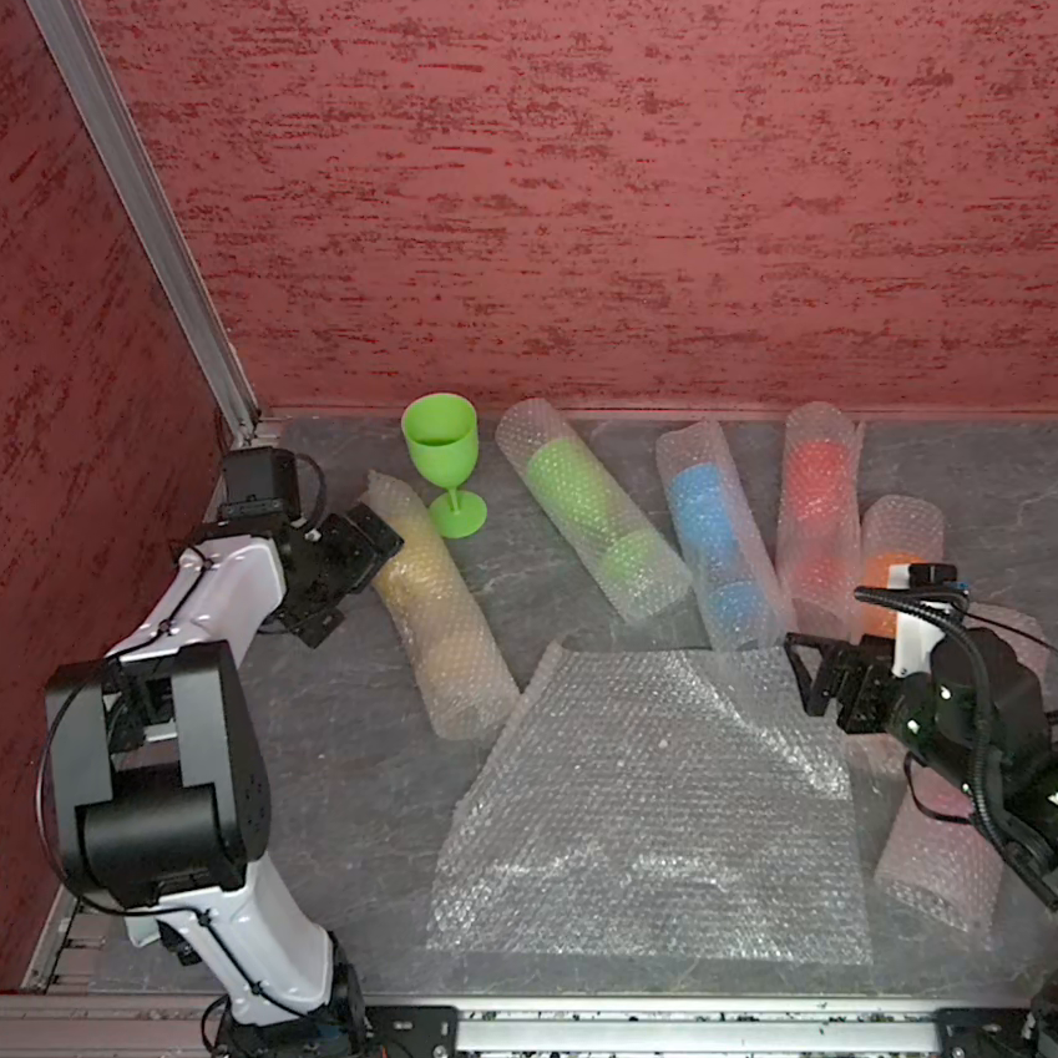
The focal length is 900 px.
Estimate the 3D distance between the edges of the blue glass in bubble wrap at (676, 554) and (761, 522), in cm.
10.4
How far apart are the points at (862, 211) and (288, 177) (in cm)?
63.9
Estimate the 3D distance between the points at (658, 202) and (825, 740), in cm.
60.5
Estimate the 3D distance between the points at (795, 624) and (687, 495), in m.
0.197
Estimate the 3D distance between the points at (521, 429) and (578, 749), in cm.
39.3
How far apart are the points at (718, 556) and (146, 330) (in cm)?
70.3
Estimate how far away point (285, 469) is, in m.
0.793
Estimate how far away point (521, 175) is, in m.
0.980
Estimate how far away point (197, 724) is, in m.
0.488
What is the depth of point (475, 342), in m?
1.161
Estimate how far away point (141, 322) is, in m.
1.026
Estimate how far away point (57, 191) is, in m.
0.875
